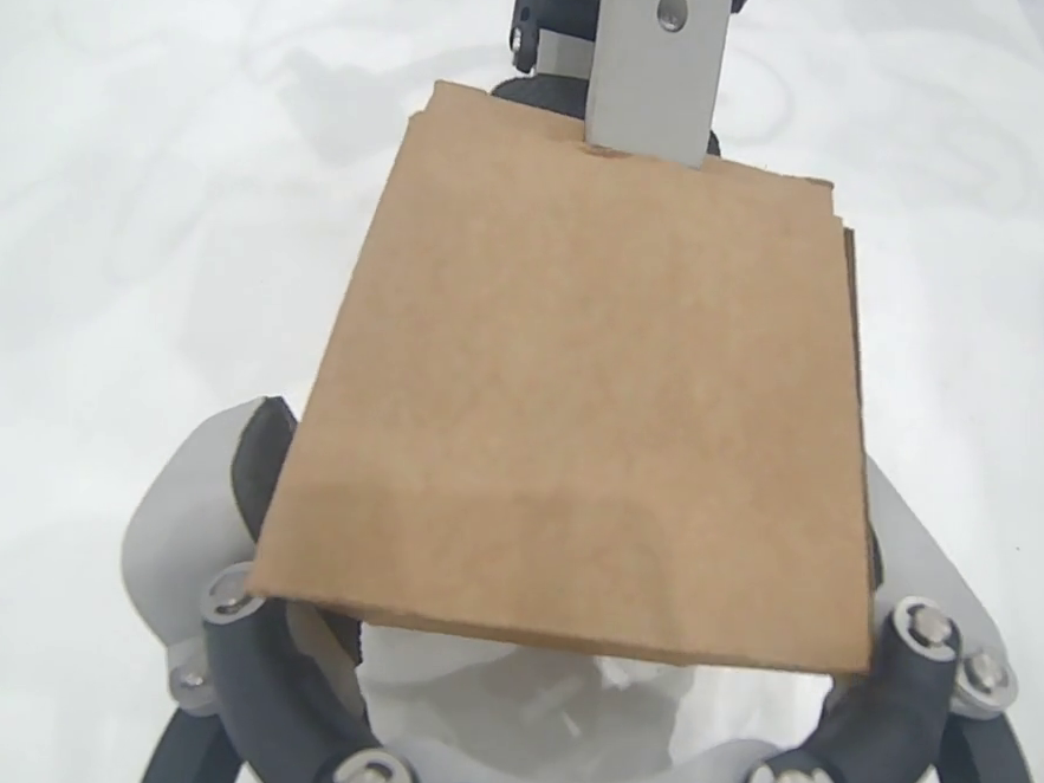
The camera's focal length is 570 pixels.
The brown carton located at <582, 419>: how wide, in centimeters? 7.9 centimeters
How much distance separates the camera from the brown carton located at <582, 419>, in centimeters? 7.9 centimeters
